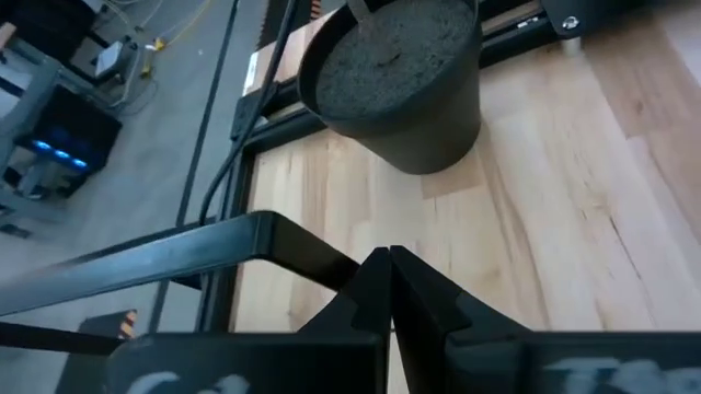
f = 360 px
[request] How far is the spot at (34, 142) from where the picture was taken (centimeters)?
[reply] about 231.2 centimeters
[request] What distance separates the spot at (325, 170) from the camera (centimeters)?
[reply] about 32.5 centimeters
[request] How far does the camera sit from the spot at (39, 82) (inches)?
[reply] about 96.9 inches
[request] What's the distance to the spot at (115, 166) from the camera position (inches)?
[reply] about 98.8 inches
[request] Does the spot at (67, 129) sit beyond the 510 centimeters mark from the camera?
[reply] no
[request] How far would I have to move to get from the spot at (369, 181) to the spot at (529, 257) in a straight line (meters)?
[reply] about 0.134 meters
